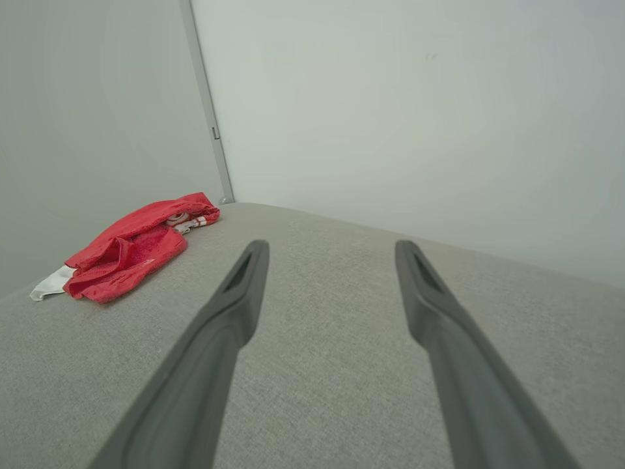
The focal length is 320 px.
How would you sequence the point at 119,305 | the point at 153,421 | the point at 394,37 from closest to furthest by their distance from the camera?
the point at 153,421, the point at 119,305, the point at 394,37

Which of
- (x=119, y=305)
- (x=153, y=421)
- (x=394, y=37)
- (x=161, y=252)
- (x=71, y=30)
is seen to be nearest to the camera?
(x=153, y=421)

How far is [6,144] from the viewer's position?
0.639 meters

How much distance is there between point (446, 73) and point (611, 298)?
1.353ft

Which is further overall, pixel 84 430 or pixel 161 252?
pixel 161 252

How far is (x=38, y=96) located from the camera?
25.90 inches

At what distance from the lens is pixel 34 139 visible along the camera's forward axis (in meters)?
0.671

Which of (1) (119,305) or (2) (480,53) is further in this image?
(2) (480,53)

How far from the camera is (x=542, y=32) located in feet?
1.385

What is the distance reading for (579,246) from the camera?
487mm

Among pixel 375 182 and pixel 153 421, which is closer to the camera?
pixel 153 421

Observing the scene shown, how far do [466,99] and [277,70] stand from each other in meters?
0.447

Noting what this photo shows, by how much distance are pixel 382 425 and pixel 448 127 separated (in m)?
0.509

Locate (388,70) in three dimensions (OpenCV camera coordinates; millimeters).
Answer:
(144, -310, 585)

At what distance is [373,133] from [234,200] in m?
0.593

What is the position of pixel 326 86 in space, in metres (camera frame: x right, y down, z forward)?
(0.030, -0.324, 0.685)

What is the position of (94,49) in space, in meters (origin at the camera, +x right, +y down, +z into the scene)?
(-0.490, -0.417, 0.709)

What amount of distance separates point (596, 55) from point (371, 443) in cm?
54.8

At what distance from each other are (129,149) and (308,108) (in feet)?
1.531

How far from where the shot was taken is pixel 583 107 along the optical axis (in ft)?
1.387

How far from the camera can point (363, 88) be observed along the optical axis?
0.632 meters

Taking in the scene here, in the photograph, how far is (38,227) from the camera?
0.714 m

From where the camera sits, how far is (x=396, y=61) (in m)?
0.571
